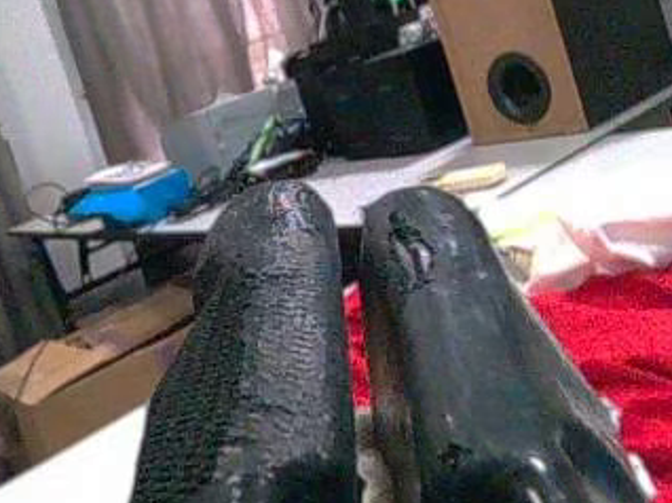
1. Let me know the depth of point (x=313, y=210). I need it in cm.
8.8 cm
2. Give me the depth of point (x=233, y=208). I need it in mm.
91 mm
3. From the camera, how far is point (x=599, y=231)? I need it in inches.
23.1 in
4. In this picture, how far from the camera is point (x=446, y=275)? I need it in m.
0.072 m
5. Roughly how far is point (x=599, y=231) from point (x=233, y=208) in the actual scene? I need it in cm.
53.1 cm
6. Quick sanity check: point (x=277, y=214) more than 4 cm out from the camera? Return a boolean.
true
